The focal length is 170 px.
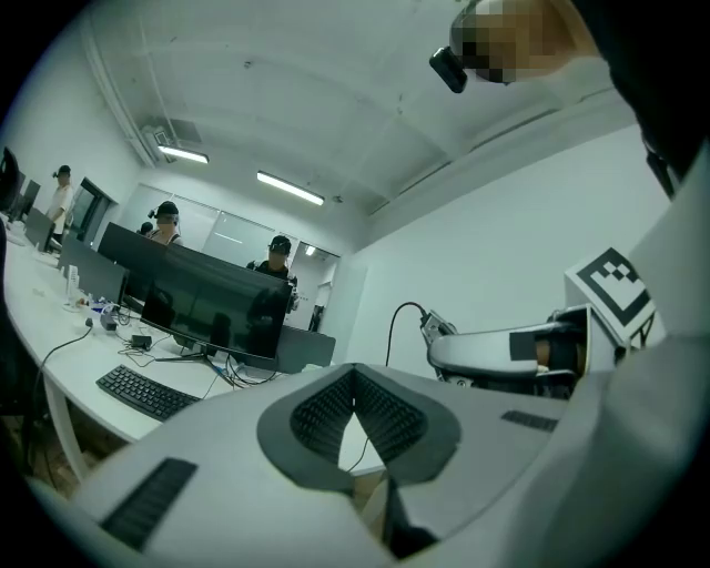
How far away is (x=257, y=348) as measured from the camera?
1.999ft

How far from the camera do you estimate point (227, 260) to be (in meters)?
2.504

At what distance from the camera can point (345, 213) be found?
3540 mm

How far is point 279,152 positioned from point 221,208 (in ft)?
4.831

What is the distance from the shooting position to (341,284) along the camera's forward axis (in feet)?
10.885

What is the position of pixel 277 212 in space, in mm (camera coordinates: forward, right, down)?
(2925, -1498, -1371)

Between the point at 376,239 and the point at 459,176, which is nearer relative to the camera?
the point at 459,176

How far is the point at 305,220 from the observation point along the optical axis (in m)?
3.154

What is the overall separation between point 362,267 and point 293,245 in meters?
1.379

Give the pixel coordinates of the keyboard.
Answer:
(145, 392)

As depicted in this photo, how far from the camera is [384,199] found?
3.251m

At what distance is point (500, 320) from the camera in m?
0.844

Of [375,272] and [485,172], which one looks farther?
[375,272]

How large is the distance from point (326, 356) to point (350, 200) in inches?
139.11

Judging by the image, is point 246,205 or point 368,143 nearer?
point 368,143

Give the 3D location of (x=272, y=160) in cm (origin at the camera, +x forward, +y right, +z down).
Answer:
(262.0, -161.2, -239.1)

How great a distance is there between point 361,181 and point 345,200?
101.8cm

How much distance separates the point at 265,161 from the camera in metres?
2.659
